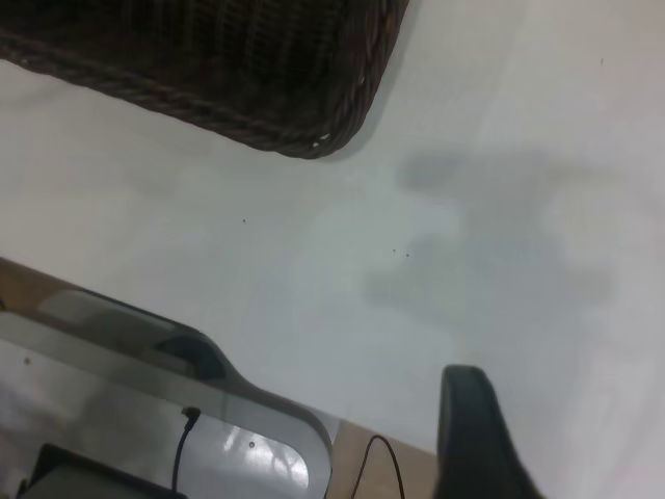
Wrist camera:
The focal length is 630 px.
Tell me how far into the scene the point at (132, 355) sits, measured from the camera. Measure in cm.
~83.8 centimeters
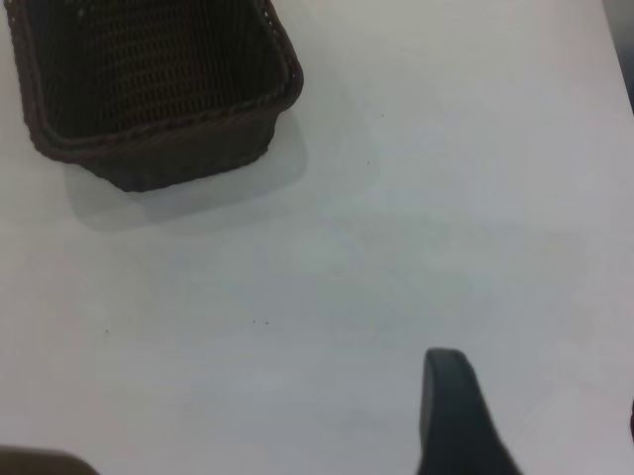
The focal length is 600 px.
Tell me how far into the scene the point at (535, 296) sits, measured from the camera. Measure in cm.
~47.4 centimeters
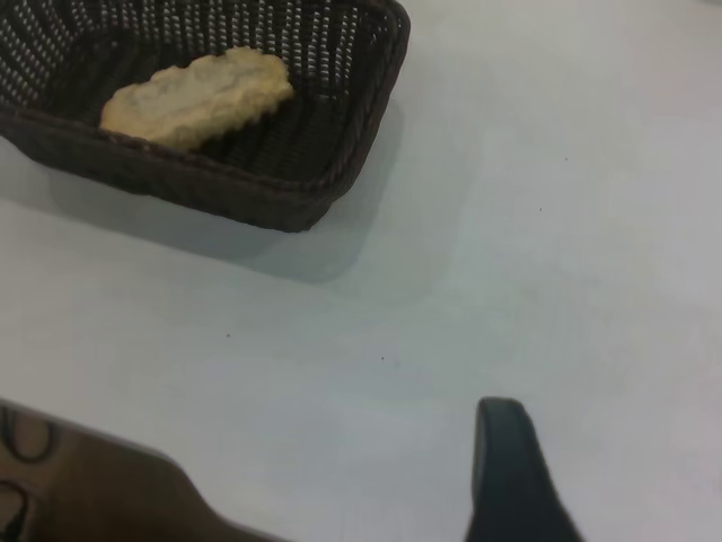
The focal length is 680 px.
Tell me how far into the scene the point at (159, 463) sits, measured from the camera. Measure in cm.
~42.7 centimeters
